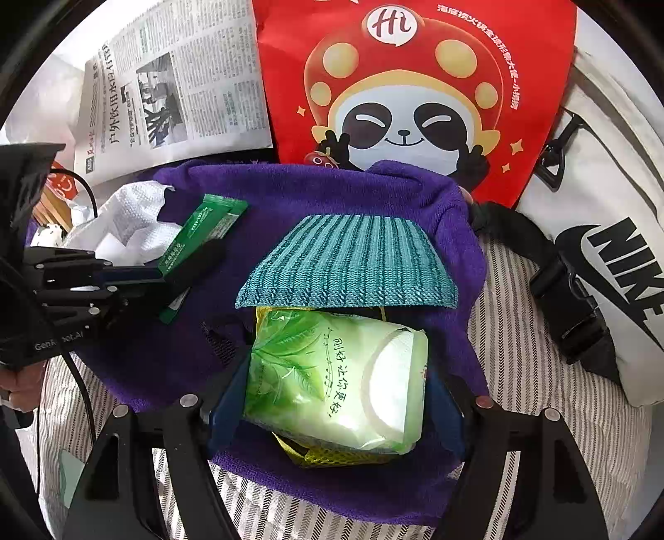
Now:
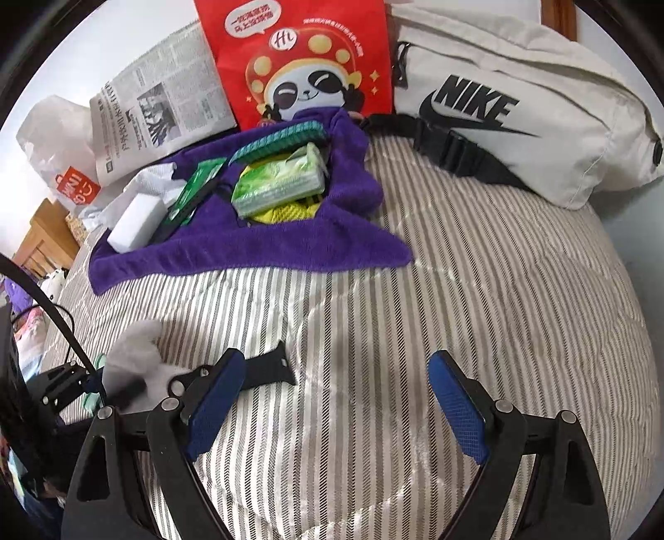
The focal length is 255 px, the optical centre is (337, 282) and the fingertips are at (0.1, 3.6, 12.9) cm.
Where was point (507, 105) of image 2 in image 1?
[662, 303]
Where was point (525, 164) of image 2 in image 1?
[634, 367]
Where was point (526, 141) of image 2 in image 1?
[652, 349]
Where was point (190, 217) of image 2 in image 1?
[177, 308]
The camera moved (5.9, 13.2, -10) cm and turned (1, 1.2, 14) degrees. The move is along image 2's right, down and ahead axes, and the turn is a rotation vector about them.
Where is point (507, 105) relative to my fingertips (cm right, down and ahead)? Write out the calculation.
Match in image 1: (662, 303)
Lens distortion: too large to triangulate
Depth: about 16.1 cm
Right of the camera: about 16.7 cm
Down from the camera: about -17.3 cm
From the fingertips = (right, down, depth) - fingertips = (16.7, -17.3, 16.1) - (0.1, 3.6, 12.9) = (16.6, -20.9, 3.2) cm
Between the fingers? no
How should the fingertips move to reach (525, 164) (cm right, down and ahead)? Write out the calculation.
Match in image 1: (634, 367)
Lens distortion: too large to triangulate
Depth: about 18.9 cm
Right of the camera: about 19.5 cm
Down from the camera: about -12.2 cm
From the fingertips = (right, down, depth) - fingertips = (19.5, -12.2, 18.9) - (0.1, 3.6, 12.9) = (19.4, -15.8, 6.0) cm
Between the fingers? no
